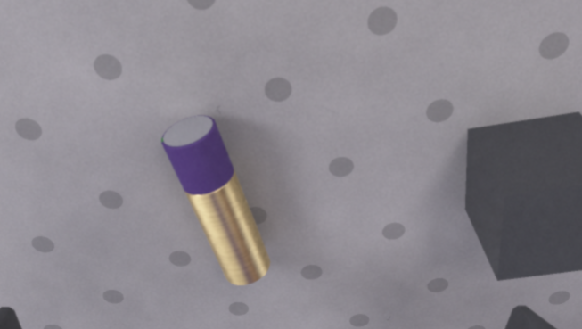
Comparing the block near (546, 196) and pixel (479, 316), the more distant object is pixel (479, 316).
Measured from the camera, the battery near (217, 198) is 5.5 in away.
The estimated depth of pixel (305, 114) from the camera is 5.6 in.
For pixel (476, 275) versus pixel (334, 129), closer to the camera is pixel (334, 129).
